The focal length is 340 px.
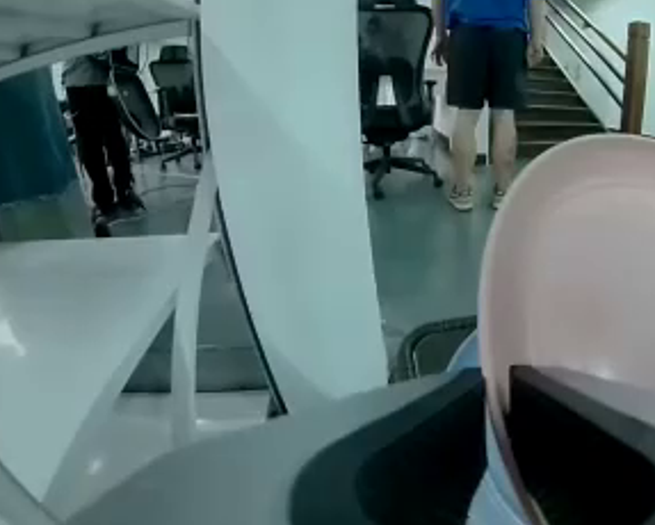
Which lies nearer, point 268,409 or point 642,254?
point 642,254

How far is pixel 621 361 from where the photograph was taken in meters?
0.109

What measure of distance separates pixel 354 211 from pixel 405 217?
0.995 meters

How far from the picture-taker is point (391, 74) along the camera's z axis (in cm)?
151.9

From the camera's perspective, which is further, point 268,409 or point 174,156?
point 174,156

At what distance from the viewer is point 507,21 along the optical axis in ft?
3.420

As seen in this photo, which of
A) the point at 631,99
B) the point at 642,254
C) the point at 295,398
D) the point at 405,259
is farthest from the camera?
the point at 631,99

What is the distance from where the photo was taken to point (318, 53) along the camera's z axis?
0.466m

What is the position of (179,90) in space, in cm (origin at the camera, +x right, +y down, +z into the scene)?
(-151.3, -153.0, 326.4)

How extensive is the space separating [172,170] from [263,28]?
118.23 inches

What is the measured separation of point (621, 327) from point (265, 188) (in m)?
0.488

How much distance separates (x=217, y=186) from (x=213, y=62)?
16.7 cm

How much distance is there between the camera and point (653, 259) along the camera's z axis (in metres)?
0.114

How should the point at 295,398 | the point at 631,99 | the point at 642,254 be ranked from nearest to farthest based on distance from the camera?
1. the point at 642,254
2. the point at 295,398
3. the point at 631,99

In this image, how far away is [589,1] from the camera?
106.70 inches

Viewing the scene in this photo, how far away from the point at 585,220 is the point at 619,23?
184.02 inches

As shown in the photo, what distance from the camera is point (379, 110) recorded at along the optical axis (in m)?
1.590

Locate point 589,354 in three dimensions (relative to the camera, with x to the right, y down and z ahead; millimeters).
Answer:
(101, 43, 112)

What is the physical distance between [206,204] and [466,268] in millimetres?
839

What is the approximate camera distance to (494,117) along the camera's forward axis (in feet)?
4.213

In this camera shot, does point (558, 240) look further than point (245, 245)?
No

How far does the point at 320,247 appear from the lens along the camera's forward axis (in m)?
0.595

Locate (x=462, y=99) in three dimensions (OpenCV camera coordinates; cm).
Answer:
(52.4, -69.5, 128.2)
